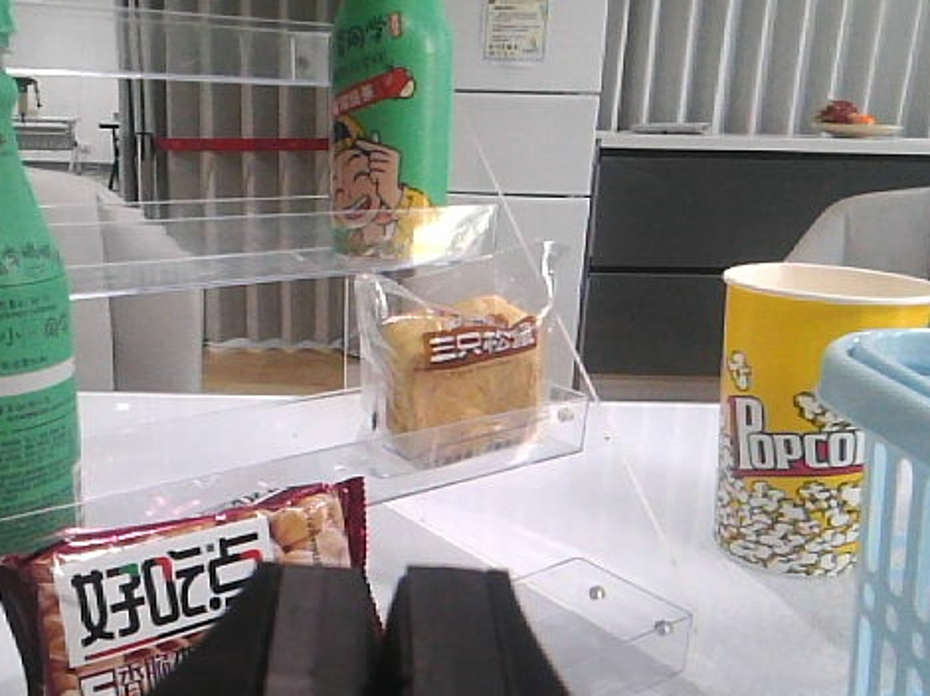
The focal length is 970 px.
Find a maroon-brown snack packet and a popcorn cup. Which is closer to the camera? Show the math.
Maroon-brown snack packet: at (175, 617), depth ≈ 34.1 cm
Popcorn cup: at (818, 439), depth ≈ 56.8 cm
Depths: 34.1 < 56.8
Closer: maroon-brown snack packet
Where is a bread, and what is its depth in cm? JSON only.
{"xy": [462, 370], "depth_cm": 46.1}
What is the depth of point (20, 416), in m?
0.344
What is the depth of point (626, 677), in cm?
49.5
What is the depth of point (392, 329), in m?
0.459
